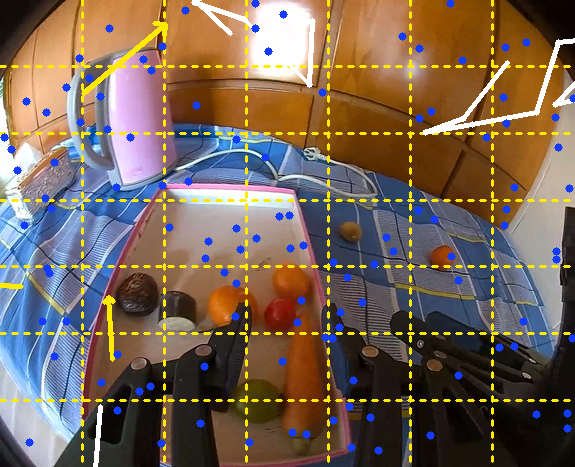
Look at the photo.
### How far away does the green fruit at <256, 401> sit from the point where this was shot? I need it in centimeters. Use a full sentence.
From the viewpoint of this photo, the green fruit at <256, 401> is 11.6 centimeters away.

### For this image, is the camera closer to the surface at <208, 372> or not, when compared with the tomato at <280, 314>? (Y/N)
Y

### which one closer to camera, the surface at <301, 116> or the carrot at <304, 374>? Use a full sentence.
Between the surface at <301, 116> and the carrot at <304, 374>, the one that comes first in depth is the carrot at <304, 374>.

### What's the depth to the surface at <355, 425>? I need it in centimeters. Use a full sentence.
The range from the camera to the surface at <355, 425> is 12.8 centimeters.

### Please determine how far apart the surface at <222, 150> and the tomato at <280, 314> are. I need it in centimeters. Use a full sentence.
The actual distance between the surface at <222, 150> and the tomato at <280, 314> is close to 39.4 centimeters.

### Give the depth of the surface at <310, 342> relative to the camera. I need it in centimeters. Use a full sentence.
The distance between the lens and the surface at <310, 342> is 15.8 centimeters.

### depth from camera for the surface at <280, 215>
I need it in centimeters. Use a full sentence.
Seen from the camera, the surface at <280, 215> lies at a depth of 29.0 centimeters.

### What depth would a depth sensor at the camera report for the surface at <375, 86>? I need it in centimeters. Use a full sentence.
From the viewpoint of this photo, the surface at <375, 86> is 33.2 centimeters away.

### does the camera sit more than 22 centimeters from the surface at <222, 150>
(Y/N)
Y

